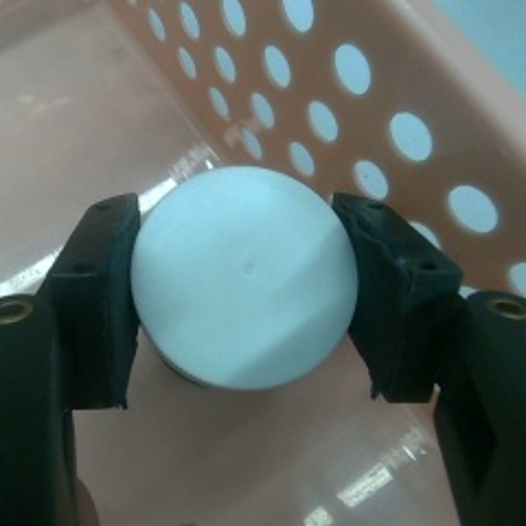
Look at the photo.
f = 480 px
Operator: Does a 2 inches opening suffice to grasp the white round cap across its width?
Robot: yes
